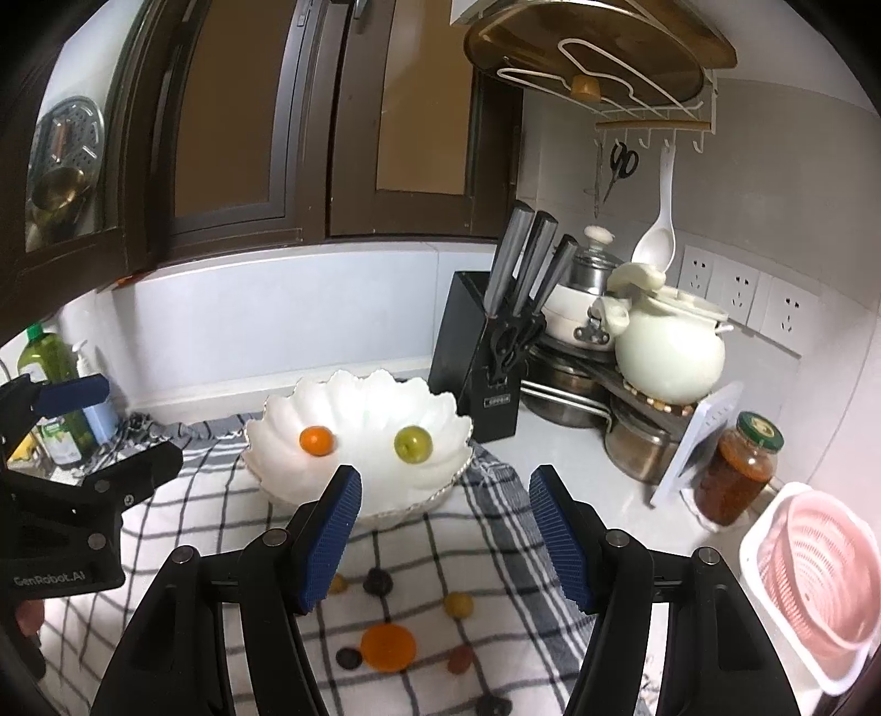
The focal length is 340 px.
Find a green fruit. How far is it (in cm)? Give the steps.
Pixel: (414, 446)
Edges: (394, 445), (432, 445)
Size in the image = 432 - 394 = 38 px
Real size ≈ 4.8 cm
Distance from the camera = focal length · real size / size in the image = 340 · 4.8 / 38 = 42.9 cm
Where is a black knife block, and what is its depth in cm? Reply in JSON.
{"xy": [463, 356], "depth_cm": 44.6}
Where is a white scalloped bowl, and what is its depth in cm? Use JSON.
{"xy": [362, 411], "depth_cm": 50.2}
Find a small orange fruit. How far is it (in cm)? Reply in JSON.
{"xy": [316, 438], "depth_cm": 41.1}
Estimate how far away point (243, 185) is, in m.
0.464
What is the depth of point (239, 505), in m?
0.338
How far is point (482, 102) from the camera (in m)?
0.479
